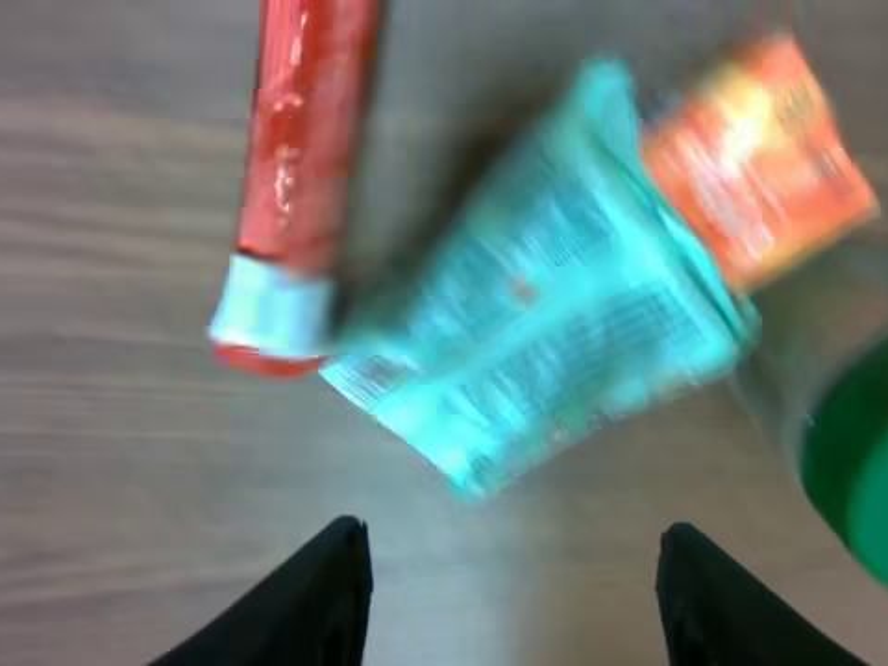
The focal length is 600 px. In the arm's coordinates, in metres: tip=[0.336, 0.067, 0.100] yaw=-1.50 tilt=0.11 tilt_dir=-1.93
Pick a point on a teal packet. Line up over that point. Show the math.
Teal packet: at (565, 315)
Where the gripper would land: (494, 339)
Offset right in the picture ≈ 0.018 m
Offset up in the picture ≈ 0.010 m
Picture right, in the arm's axes = (cos(yaw), sin(yaw)) = (cos(-1.50), sin(-1.50)) = (0.071, -0.997)
Picture up, in the arm's axes = (-sin(yaw), cos(yaw)) = (0.997, 0.071)
Move = offset right × picture right + offset up × picture up = 0.018 × (0.071, -0.997) + 0.010 × (0.997, 0.071) = (0.011, -0.017) m
Target = tip + move = (0.336, 0.067) + (0.011, -0.017) = (0.347, 0.050) m
Length of the move = √(0.011² + (-0.017)²) = 0.02025 m
Lined up before the move (within 0.02 m)? 0.02025 ≥ 0.02, so no
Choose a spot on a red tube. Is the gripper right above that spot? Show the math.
Red tube: at (269, 330)
Where the gripper would land: (494, 339)
Offset right in the picture ≈ -0.060 m
Offset up in the picture ≈ 0.000 m
Picture right, in the arm's axes = (cos(yaw), sin(yaw)) = (cos(-1.50), sin(-1.50)) = (0.071, -0.997)
Picture up, in the arm's axes = (-sin(yaw), cos(yaw)) = (0.997, 0.071)
Move = offset right × picture right + offset up × picture up = -0.060 × (0.071, -0.997) + 0.000 × (0.997, 0.071) = (-0.004, 0.060) m
Target = tip + move = (0.336, 0.067) + (-0.004, 0.060) = (0.332, 0.127) m
Length of the move = √((-0.004)² + 0.060²) = 0.060 m
Lined up (within 0.02 m)? 0.060 ≥ 0.02, so no
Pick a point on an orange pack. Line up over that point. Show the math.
Orange pack: at (757, 176)
Where the gripper would land: (494, 339)
Offset right in the picture ≈ 0.067 m
Offset up in the picture ≈ 0.040 m
Picture right, in the arm's axes = (cos(yaw), sin(yaw)) = (cos(-1.50), sin(-1.50)) = (0.071, -0.997)
Picture up, in the arm's axes = (-sin(yaw), cos(yaw)) = (0.997, 0.071)
Move = offset right × picture right + offset up × picture up = 0.067 × (0.071, -0.997) + 0.040 × (0.997, 0.071) = (0.045, -0.064) m
Target = tip + move = (0.336, 0.067) + (0.045, -0.064) = (0.381, 0.003) m
Length of the move = √(0.045² + (-0.064)²) = 0.078 m
Lined up before the move (within 0.02 m)? 0.078 ≥ 0.02, so no
